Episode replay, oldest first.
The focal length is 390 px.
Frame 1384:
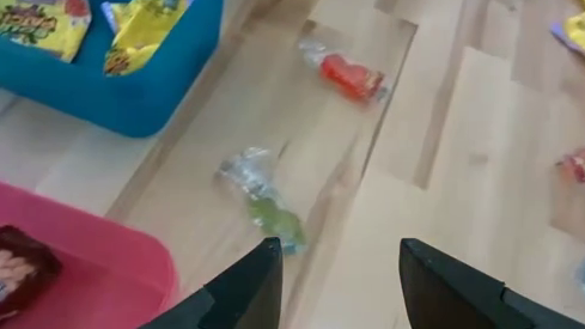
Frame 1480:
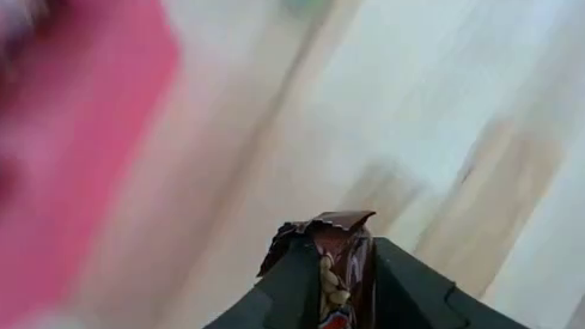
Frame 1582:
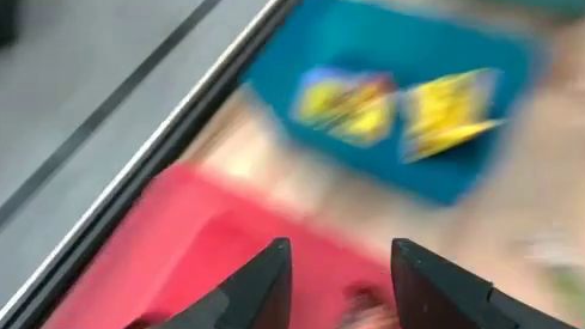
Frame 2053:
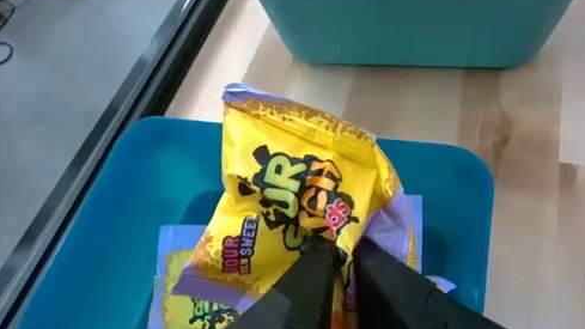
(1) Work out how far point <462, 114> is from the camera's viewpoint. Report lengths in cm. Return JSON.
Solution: {"answer_cm": 24.2}
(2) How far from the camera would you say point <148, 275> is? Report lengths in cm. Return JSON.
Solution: {"answer_cm": 22.9}
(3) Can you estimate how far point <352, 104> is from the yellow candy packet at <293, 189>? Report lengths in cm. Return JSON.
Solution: {"answer_cm": 17.7}
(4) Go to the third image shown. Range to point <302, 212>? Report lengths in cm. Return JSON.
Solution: {"answer_cm": 30.6}
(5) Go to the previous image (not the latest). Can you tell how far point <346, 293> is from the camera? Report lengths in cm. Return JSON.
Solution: {"answer_cm": 26.9}
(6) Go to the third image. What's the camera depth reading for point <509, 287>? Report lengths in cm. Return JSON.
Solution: {"answer_cm": 25.1}
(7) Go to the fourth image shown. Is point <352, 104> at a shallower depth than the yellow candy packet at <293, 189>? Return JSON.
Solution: {"answer": false}
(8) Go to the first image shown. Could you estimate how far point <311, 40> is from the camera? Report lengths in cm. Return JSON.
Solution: {"answer_cm": 31.3}
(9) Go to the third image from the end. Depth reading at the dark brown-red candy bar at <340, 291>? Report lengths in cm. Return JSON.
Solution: {"answer_cm": 8.8}
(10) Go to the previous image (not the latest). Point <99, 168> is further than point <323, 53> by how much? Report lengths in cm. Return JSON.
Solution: {"answer_cm": 112.0}
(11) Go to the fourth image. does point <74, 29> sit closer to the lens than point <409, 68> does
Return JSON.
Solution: {"answer": false}
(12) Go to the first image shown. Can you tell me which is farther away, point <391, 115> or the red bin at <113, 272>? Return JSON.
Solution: {"answer": "point <391, 115>"}
